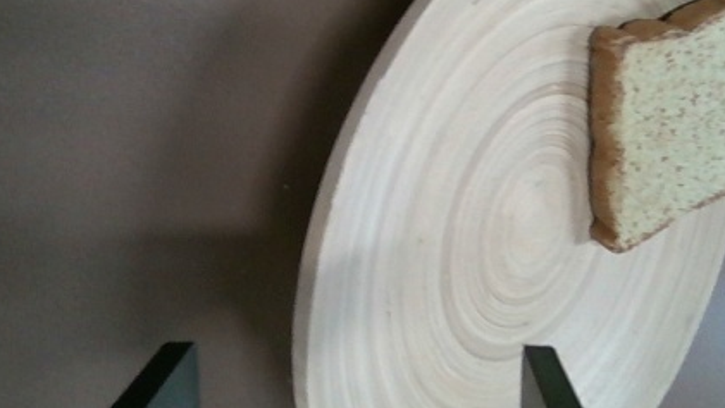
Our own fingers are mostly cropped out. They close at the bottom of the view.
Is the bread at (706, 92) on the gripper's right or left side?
right
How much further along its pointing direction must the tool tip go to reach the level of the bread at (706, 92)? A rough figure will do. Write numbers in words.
seventeen centimetres
